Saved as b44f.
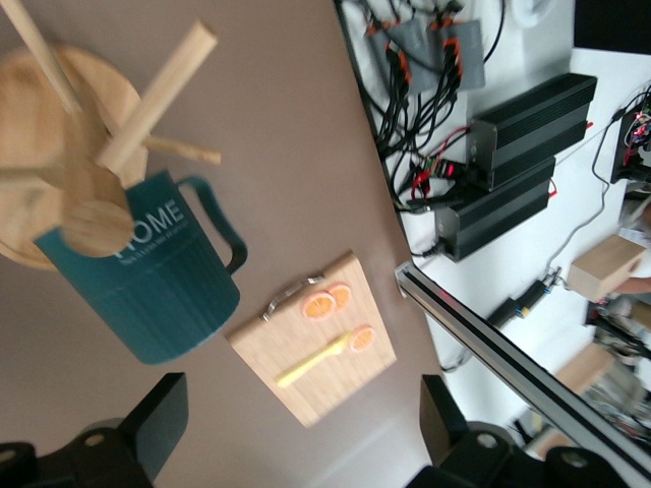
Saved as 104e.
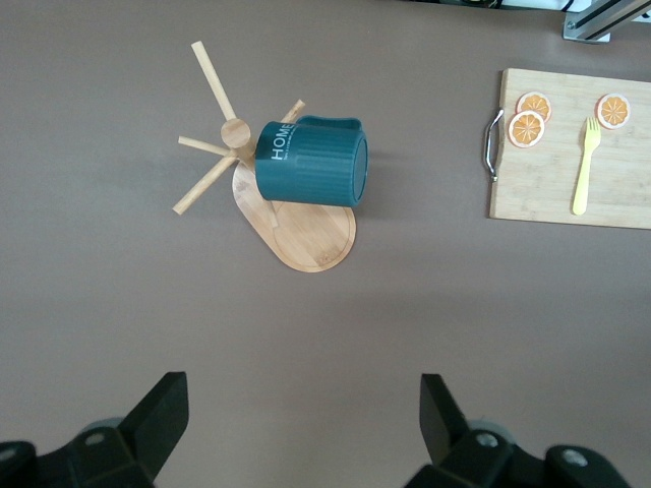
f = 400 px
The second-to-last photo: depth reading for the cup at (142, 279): 0.21 m.
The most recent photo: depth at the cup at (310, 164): 0.37 m.
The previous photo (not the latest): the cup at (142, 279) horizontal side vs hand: Left.
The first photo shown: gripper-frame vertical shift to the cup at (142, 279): 0.04 m up.
